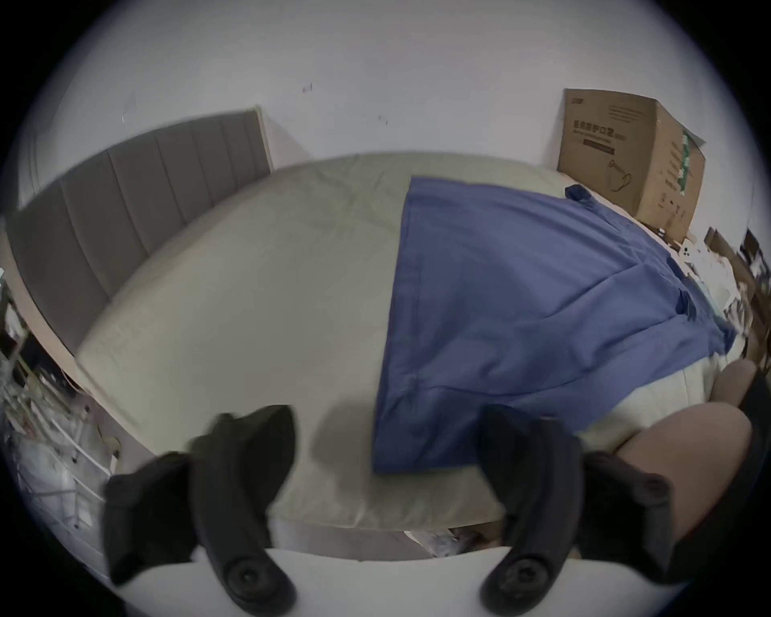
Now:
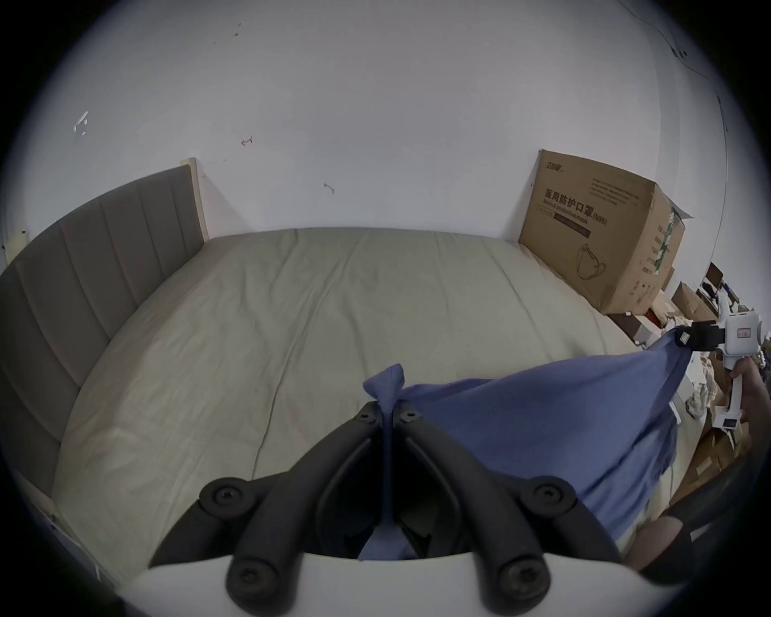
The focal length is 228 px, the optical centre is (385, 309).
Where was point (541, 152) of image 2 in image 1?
[566, 90]
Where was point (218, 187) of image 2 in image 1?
[283, 127]
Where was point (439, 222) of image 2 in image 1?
[482, 148]
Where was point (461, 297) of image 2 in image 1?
[503, 177]
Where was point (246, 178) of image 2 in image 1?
[308, 118]
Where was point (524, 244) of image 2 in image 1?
[562, 171]
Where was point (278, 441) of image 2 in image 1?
[362, 215]
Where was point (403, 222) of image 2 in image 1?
[450, 148]
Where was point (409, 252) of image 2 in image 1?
[457, 160]
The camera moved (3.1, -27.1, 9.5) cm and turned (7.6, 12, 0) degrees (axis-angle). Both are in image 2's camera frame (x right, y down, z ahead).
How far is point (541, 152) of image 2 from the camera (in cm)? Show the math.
Match in image 1: (566, 90)
Lens distortion: too large to triangulate
Depth by eye ≈ 74.2 cm
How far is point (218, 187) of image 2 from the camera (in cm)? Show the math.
Match in image 1: (283, 127)
Lens distortion: too large to triangulate
Depth by eye ≈ 70.1 cm
